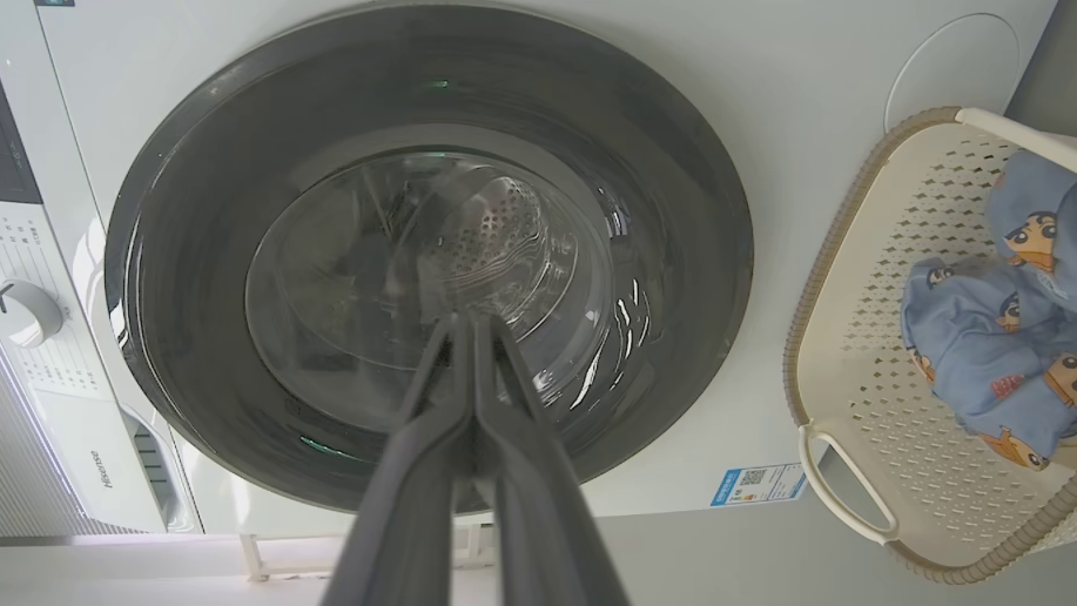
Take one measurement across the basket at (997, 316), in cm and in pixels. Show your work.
True size: about 26.4 cm
Edges: (997, 116), (997, 571)
Apparent size = 571 - 116 = 455 px
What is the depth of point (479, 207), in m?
0.477
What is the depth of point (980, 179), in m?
0.427
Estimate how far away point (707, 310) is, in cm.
45.4
